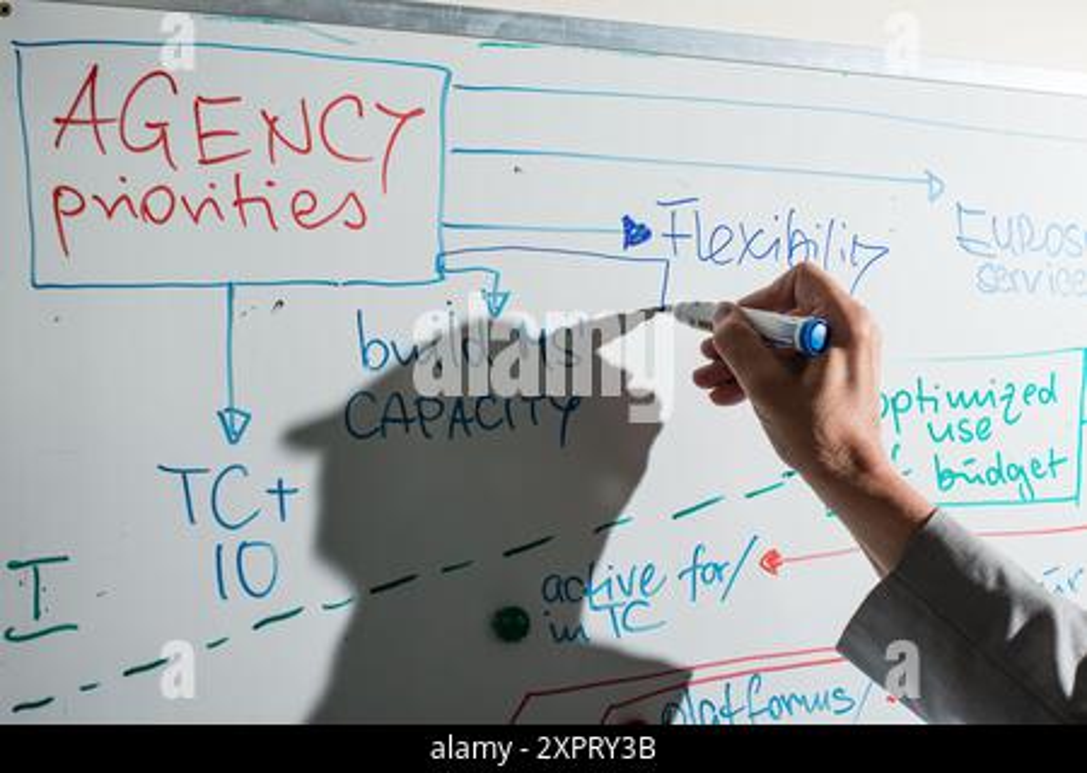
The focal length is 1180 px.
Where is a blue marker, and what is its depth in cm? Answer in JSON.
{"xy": [764, 324], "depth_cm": 85.7}
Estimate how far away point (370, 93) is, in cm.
89.5
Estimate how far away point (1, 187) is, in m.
0.838
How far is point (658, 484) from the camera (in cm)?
96.7
